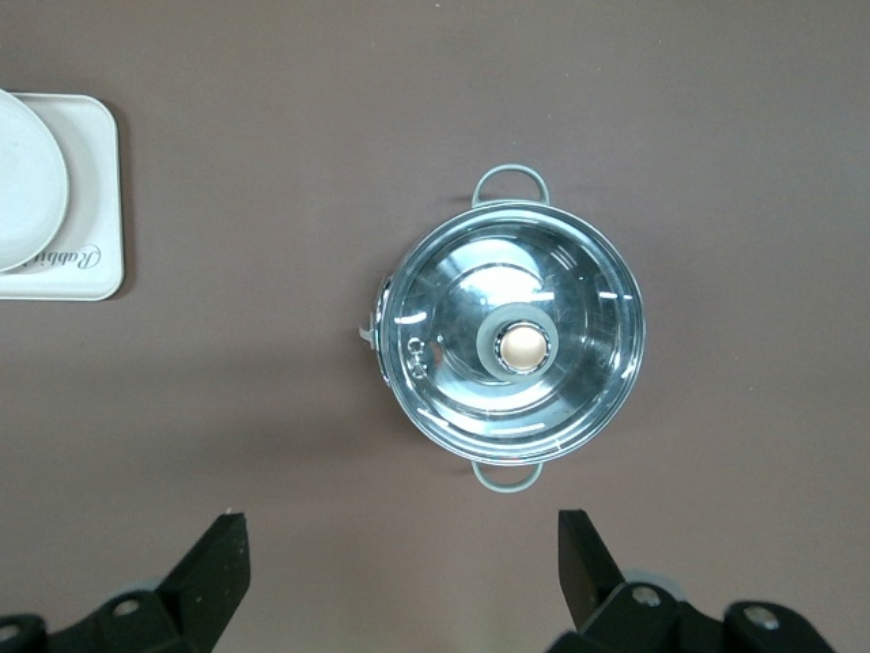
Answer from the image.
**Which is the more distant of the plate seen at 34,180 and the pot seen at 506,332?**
The plate.

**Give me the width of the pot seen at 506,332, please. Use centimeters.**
24.1 centimeters.

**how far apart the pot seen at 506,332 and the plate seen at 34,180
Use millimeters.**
548 millimeters.

